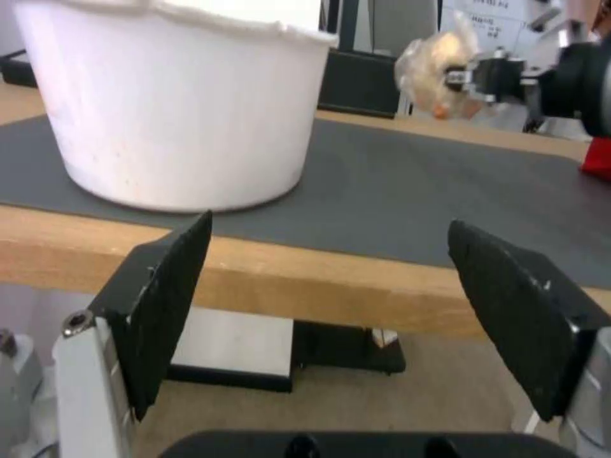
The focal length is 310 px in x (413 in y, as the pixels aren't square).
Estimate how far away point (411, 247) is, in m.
0.227
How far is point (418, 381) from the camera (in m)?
1.214
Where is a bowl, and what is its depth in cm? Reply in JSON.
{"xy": [177, 107], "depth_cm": 18.0}
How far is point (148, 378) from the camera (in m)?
0.087
